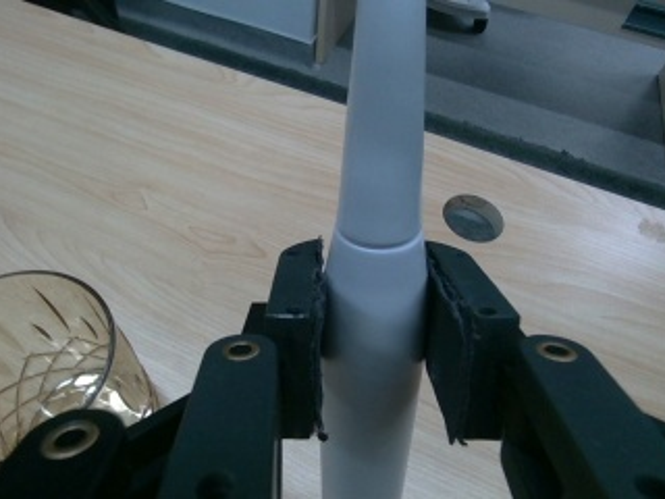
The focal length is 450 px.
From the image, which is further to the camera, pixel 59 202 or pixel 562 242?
pixel 562 242

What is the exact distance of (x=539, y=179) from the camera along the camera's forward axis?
0.40m

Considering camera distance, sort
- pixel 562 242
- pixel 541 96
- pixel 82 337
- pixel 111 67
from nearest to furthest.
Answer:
pixel 82 337 < pixel 562 242 < pixel 111 67 < pixel 541 96

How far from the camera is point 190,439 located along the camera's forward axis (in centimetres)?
5.3

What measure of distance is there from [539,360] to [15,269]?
339mm

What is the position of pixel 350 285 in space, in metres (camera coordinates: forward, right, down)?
(0.084, 0.003, 0.007)

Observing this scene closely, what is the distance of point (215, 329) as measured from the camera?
28.7 cm

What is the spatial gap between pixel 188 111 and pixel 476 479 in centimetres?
36.2

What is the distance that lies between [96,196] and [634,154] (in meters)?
1.46

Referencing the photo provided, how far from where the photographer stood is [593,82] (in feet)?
4.96

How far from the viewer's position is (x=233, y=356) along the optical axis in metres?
0.07

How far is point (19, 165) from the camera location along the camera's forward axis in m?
0.35

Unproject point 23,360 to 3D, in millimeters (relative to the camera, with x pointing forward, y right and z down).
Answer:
(222, -153, 55)

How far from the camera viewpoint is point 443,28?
5.341 feet

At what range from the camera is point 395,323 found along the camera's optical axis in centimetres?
8.6

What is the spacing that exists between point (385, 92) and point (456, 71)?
1.56 meters

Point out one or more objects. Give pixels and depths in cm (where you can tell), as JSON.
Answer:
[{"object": "white toothbrush", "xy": [379, 208], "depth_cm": 7.9}, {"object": "glass", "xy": [7, 362]}]

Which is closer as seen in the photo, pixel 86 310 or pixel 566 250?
pixel 86 310
